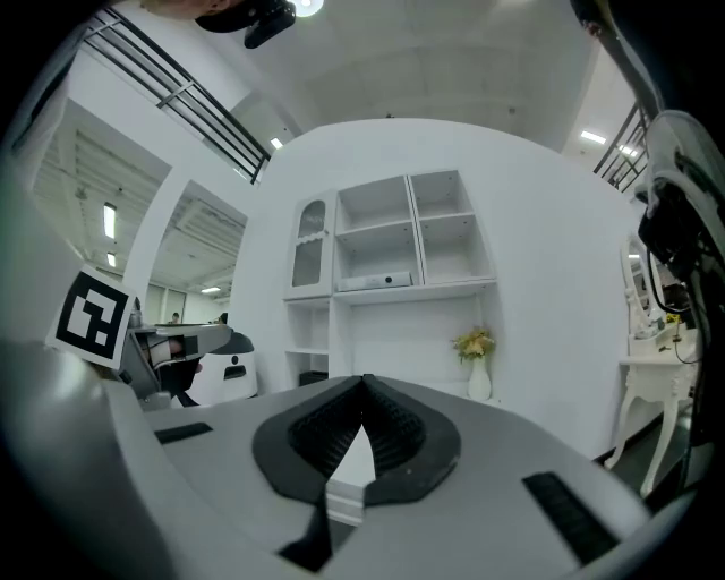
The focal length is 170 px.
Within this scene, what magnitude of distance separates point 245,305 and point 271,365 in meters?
0.602

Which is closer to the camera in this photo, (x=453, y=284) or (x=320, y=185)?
(x=453, y=284)

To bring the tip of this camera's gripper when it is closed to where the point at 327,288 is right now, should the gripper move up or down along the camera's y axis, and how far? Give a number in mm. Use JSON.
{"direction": "up", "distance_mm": 69}

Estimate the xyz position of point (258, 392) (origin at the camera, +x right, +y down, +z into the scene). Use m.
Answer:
(-0.774, 0.750, 1.055)

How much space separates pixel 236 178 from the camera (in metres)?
1.496

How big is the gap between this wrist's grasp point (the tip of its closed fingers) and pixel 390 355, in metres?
0.796

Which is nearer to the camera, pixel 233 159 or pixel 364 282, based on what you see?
pixel 364 282

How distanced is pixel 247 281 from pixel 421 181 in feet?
5.119

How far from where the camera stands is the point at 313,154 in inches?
60.93

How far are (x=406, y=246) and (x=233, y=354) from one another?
1.172m

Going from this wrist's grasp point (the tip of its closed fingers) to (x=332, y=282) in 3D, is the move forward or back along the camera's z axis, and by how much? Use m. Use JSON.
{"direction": "forward", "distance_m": 0.667}

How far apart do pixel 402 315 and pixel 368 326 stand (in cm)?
19.1

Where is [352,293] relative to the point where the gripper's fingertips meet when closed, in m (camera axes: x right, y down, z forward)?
(-0.036, -0.044, 0.626)

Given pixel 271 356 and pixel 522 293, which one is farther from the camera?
pixel 271 356

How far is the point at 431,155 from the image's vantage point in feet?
3.420

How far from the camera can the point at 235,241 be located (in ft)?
8.141

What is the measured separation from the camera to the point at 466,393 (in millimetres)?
674

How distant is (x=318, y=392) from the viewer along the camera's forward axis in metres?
0.083

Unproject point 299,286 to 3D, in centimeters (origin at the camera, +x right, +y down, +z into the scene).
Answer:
(-31.8, -3.0, 83.4)

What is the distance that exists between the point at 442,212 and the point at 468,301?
0.549m

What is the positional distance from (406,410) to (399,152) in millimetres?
1627

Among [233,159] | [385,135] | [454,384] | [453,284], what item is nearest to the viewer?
[453,284]

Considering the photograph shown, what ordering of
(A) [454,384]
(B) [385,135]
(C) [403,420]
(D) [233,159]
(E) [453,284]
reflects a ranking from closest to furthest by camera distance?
(C) [403,420], (E) [453,284], (A) [454,384], (B) [385,135], (D) [233,159]

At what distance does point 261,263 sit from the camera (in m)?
1.356

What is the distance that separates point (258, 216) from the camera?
62.30 inches

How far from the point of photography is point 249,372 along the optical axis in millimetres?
911

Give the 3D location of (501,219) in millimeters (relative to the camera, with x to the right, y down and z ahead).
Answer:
(788, -414, 776)
